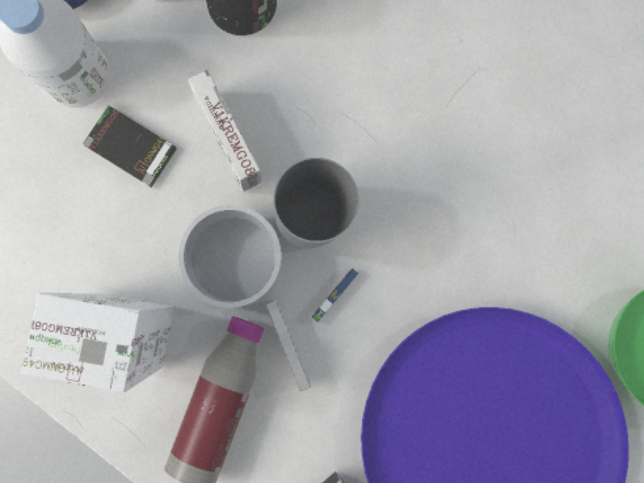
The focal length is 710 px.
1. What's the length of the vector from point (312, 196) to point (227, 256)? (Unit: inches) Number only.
3.7
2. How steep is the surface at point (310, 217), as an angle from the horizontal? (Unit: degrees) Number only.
0
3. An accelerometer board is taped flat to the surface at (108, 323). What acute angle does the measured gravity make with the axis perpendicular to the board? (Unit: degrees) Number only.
0
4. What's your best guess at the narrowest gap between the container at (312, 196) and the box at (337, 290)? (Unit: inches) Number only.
1.2
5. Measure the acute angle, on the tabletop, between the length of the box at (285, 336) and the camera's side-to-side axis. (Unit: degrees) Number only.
68
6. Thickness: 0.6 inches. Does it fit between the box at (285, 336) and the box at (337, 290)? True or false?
True
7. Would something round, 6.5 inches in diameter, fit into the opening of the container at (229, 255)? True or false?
False
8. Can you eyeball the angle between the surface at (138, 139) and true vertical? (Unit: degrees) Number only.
90
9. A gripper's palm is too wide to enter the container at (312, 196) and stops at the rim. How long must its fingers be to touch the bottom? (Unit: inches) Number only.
4.1
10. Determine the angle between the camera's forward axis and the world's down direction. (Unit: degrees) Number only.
6
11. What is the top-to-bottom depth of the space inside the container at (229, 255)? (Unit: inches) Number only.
2.1
